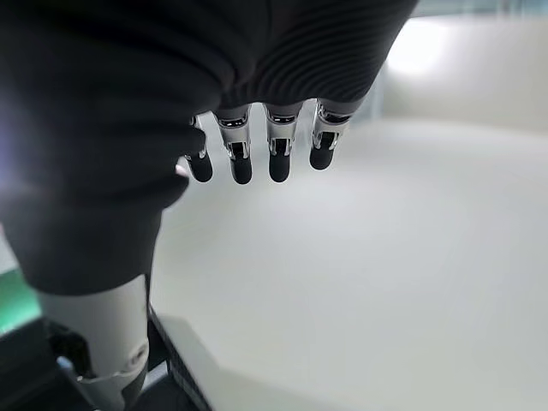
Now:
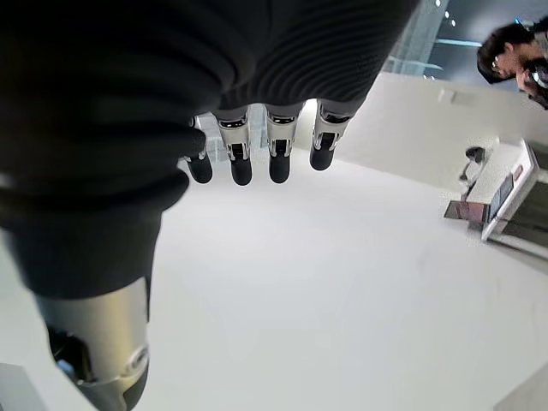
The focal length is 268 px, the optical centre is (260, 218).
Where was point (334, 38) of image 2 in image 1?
on the gripper
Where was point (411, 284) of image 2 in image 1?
out of view
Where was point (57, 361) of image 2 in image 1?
on the gripper
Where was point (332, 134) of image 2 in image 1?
on the gripper
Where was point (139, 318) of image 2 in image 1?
on the gripper
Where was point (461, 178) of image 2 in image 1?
out of view
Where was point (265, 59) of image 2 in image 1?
on the gripper
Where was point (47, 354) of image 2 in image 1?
[205, 312]
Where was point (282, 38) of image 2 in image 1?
on the gripper
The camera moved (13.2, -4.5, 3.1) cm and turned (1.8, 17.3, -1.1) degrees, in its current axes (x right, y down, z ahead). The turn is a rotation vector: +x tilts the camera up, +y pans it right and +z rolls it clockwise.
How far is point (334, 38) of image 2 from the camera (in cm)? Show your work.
Match in image 1: it moves with the camera, so can't triangulate
Estimated depth ≈ 6.5 cm
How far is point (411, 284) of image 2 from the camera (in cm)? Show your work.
Match in image 1: out of view, so can't triangulate
Estimated depth ≈ 104.8 cm
